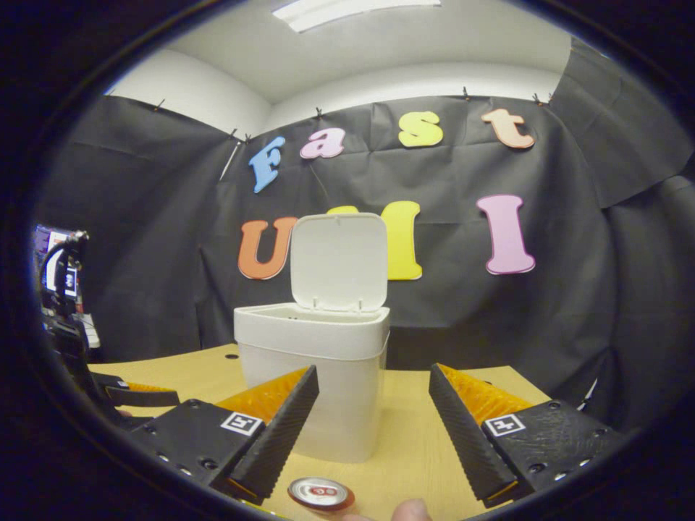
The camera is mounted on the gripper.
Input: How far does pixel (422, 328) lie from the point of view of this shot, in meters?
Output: 0.674 meters
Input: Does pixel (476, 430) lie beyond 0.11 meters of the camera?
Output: no
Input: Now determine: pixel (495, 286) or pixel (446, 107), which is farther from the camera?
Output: pixel (446, 107)
